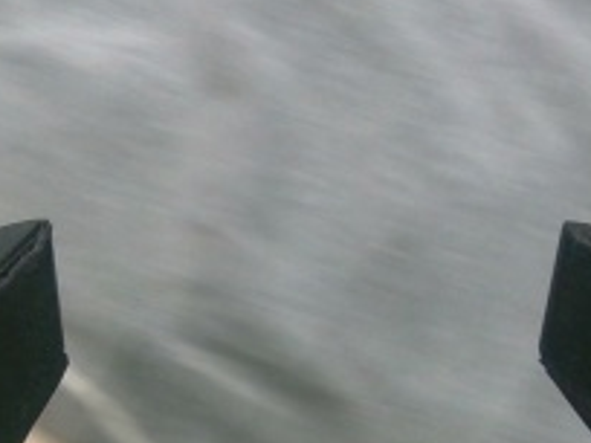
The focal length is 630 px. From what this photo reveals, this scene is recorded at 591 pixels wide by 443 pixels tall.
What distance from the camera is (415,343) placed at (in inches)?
5.79

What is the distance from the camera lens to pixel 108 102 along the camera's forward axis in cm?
17.3

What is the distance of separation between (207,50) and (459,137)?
76 mm

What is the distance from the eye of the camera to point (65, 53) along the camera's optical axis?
0.181 metres

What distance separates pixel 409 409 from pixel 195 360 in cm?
4.9

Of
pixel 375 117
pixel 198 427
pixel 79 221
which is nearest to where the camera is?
pixel 198 427

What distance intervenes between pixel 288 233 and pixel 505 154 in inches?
2.55

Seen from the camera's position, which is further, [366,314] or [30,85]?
[30,85]

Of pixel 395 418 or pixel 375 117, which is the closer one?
pixel 395 418

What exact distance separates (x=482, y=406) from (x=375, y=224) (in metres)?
0.051

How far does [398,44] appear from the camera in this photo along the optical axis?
19.3 centimetres

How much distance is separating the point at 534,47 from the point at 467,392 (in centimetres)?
11.0

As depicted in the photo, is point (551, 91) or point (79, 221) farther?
point (551, 91)

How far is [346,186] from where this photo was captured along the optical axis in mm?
167

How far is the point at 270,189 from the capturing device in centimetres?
16.4

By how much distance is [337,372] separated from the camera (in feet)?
0.466

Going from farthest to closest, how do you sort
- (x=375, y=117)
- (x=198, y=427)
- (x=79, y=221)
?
(x=375, y=117), (x=79, y=221), (x=198, y=427)

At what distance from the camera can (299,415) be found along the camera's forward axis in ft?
0.448

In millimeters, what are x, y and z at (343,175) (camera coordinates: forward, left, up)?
(168, -12, 12)

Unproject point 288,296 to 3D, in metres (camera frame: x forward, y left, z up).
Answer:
(0.150, 0.002, -0.018)

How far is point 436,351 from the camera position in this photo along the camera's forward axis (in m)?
0.147

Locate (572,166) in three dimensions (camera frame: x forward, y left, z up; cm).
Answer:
(17.6, -7.5, 1.5)

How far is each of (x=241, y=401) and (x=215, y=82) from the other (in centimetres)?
9.0
